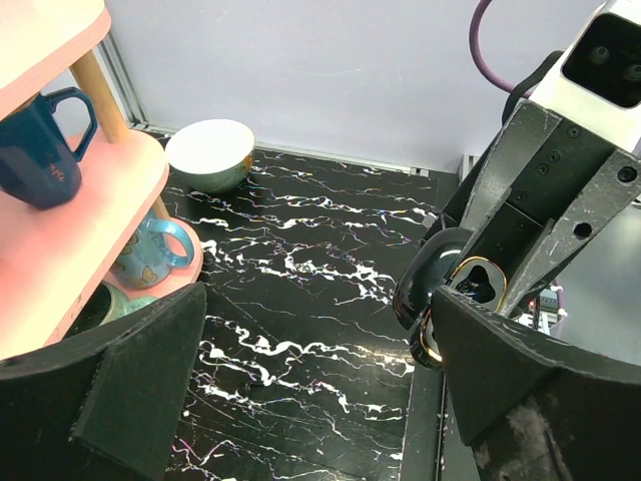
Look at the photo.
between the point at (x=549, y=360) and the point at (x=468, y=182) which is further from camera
The point at (x=468, y=182).
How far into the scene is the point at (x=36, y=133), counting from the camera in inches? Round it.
14 in.
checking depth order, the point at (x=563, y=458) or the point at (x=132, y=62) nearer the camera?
The point at (x=563, y=458).
